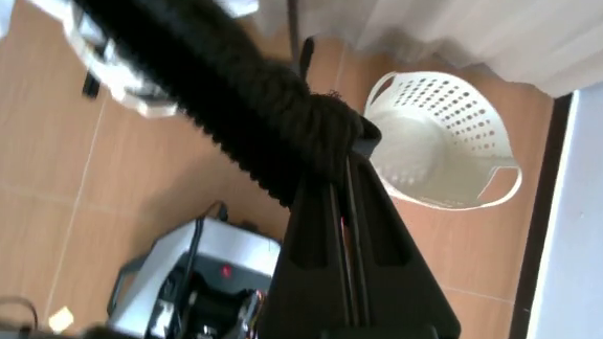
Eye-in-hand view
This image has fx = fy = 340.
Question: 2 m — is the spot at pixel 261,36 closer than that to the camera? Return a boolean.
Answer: True

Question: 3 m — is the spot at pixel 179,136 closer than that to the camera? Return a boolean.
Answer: True

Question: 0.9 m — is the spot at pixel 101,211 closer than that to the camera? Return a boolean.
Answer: False

